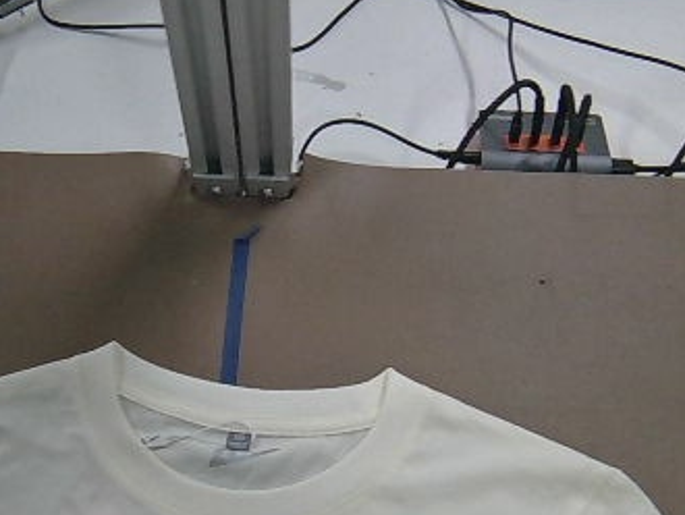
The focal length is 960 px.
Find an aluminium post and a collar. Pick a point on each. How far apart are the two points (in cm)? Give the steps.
Aluminium post: at (227, 21), depth ≈ 46.8 cm
Collar: at (248, 455), depth ≈ 50.6 cm
Gap in the image plane ≈ 21.5 cm
Depth gap = 50.6 - 46.8 = 3.8 cm
Straight-line distance = sqrt(gap in the image plane^2 + depth gap^2) = sqrt(21.5^2 + 3.8^2) = 21.8 cm
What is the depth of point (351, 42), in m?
0.76
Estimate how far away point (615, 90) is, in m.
0.73
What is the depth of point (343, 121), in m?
0.72
